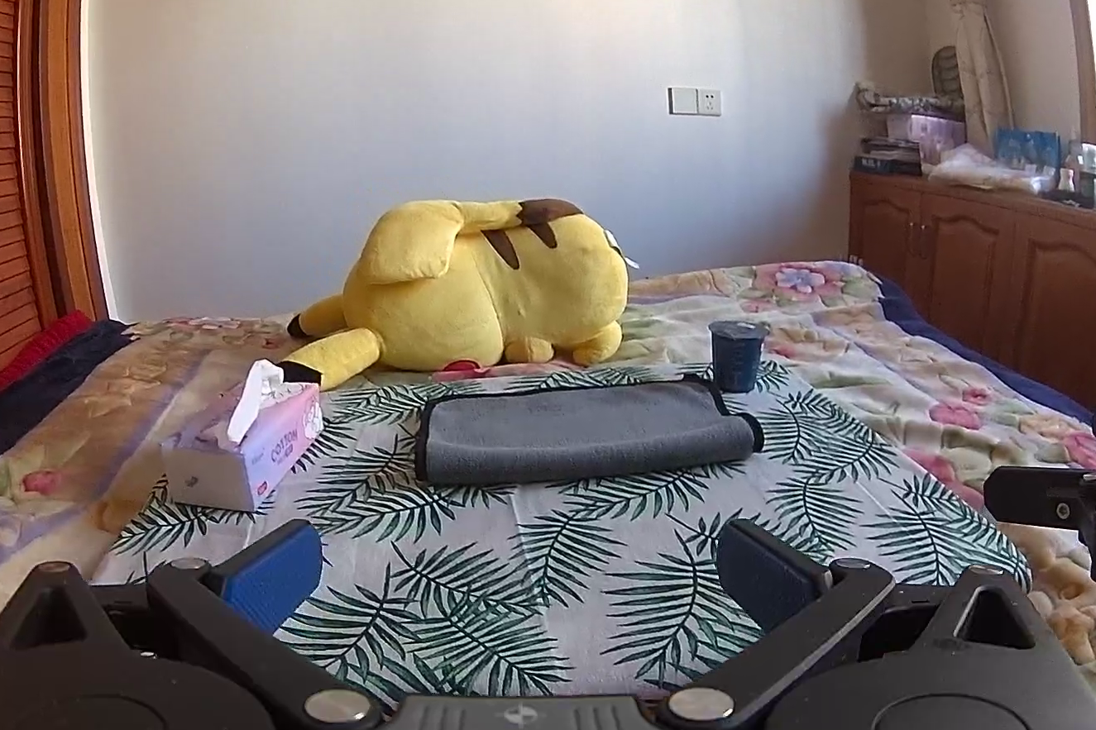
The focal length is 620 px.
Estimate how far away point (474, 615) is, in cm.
34.0
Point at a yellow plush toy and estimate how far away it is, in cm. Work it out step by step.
Location: (446, 282)
Opposite edges: (446, 201), (461, 360)
Apparent span = √((461 - 446)² + (360 - 201)²) = 160 px
Actual span ≈ 21.2 cm
Depth = focal length · actual span / apparent span = 620 · 21.2 / 160 = 82.2 cm
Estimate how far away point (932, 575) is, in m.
0.324
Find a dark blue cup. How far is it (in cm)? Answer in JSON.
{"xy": [735, 341], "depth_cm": 61.9}
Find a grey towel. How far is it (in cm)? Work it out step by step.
Location: (561, 435)
Opposite edges: (417, 445), (755, 420)
Apparent span = √((755 - 417)² + (445 - 420)²) = 339 px
Actual span ≈ 28.3 cm
Depth = focal length · actual span / apparent span = 620 · 28.3 / 339 = 51.8 cm
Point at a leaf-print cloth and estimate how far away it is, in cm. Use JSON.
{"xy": [575, 588], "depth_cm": 36.0}
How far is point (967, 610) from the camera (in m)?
0.070
